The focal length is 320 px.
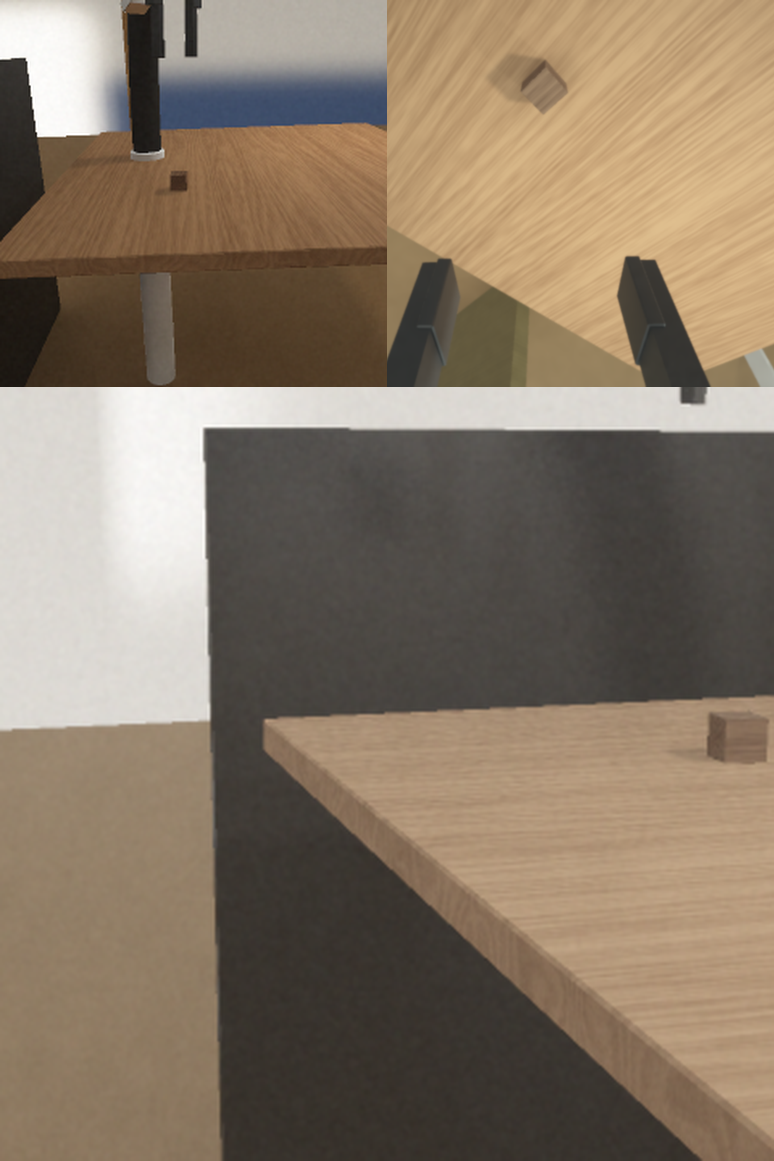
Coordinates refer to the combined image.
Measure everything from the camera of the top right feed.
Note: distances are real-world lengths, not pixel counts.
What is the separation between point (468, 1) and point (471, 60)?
0.173ft

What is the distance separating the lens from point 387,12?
0.287 metres

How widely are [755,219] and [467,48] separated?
1.425 ft

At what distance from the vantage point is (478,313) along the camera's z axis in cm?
152.6

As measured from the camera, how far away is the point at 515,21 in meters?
0.308

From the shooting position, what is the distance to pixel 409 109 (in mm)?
343

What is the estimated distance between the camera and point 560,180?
1.376 ft

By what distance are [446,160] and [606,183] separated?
0.686 ft

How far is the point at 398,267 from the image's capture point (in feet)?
4.788

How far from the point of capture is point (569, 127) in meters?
0.379

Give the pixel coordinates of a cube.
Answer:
(544, 87)

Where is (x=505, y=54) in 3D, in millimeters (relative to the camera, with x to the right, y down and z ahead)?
(-78, -145, 324)

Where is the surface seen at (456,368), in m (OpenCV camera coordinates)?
(-0.558, 0.792, 1.372)

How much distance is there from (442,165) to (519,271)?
0.720ft

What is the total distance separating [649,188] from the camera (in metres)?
0.441
